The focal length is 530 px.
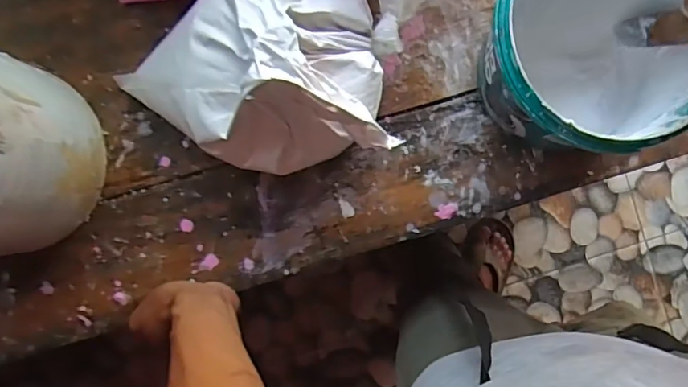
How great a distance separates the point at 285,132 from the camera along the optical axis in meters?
0.45

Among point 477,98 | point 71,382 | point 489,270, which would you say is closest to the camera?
point 477,98

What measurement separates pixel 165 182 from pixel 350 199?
0.18 meters

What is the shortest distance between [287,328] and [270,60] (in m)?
0.98

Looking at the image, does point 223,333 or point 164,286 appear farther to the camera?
point 164,286

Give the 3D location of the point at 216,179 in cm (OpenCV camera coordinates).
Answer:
(-11.7, -1.3, 52.5)

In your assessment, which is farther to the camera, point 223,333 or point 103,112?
point 103,112

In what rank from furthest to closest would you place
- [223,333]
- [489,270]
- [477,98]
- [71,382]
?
[71,382] → [489,270] → [477,98] → [223,333]

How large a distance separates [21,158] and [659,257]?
128.2 cm

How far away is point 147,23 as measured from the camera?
537 millimetres

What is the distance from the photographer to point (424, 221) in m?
0.51

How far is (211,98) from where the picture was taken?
1.490 feet

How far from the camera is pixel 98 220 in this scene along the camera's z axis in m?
0.54

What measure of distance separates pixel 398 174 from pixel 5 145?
30.5cm

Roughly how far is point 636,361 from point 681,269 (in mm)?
1097

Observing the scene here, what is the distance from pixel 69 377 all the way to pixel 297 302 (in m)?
0.62

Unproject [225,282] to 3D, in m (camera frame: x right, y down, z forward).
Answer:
(-0.110, 0.086, 0.523)

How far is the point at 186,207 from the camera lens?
1.728 ft

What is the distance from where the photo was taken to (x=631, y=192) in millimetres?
1197

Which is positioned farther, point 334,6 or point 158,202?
point 158,202

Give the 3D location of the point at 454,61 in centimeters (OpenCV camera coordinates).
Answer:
(10.9, -12.7, 50.6)

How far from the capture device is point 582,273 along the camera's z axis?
1208mm

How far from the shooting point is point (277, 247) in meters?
0.52
